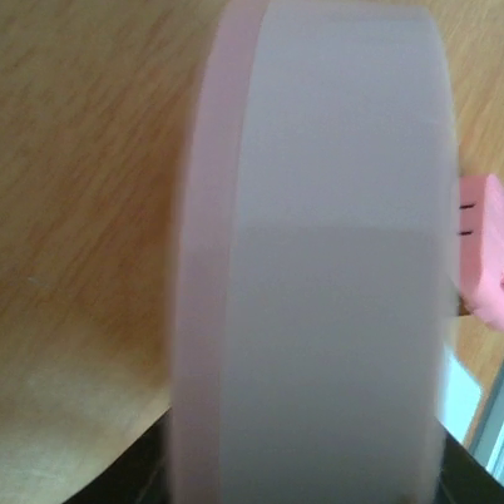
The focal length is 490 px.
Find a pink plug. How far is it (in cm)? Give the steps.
Pixel: (492, 230)
Endpoints: (491, 174), (494, 327)
Apparent size = √((494 - 491)² + (327 - 174)²) = 153 px
Actual size ≈ 6.6 cm
Distance = focal length · actual size / apparent size = 490 · 6.6 / 153 = 21.1 cm
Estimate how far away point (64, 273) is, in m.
0.107
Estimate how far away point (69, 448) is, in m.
0.114
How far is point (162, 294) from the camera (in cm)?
12.5
